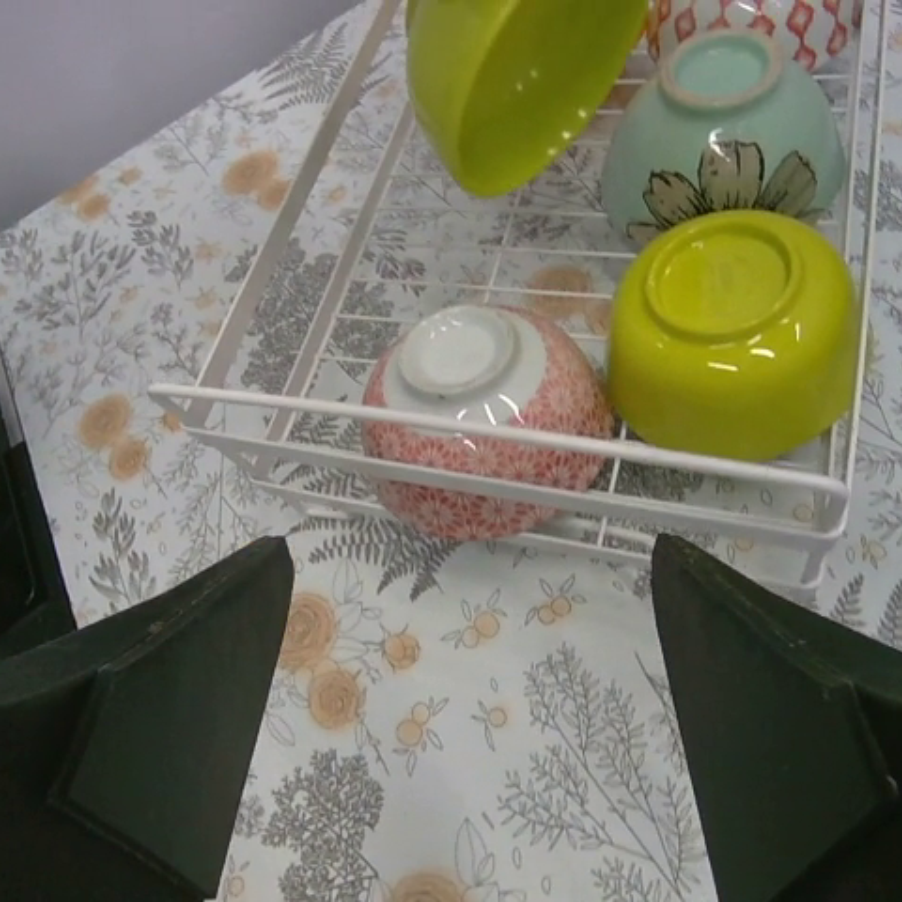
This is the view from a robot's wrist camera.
the red-patterned bowl near (472, 365) ahead of fingertips along the gripper's pointing direction (cm)	14
end effector approach distance the rack near (423, 248) (cm)	33
the rack near (423, 248) left-right relation to gripper	left
